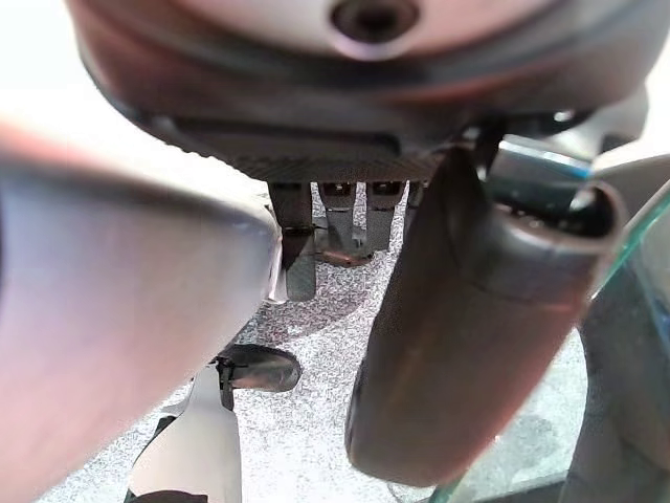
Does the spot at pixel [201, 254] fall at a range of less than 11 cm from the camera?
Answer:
Yes
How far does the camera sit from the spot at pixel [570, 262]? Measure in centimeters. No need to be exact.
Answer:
5
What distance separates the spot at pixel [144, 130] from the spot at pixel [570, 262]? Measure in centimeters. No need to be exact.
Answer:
8
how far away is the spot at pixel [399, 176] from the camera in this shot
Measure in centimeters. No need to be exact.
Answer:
8
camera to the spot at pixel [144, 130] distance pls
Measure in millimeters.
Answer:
60
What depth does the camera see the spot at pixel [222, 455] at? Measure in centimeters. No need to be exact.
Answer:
29
